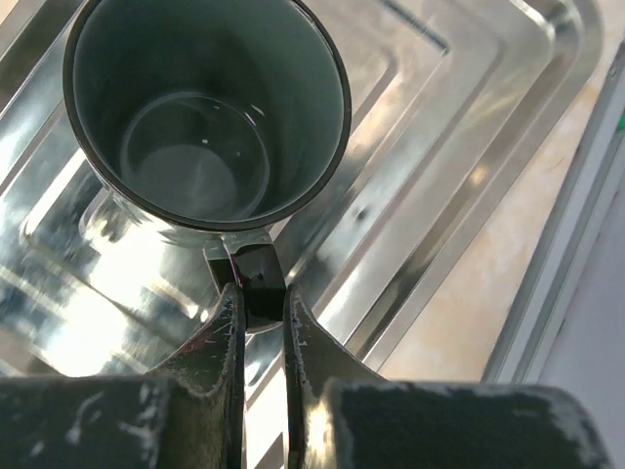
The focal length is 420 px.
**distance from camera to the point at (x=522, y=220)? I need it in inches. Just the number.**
9.7

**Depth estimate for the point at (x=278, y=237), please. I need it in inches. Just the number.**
8.9

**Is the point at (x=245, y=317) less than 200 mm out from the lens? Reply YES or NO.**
YES

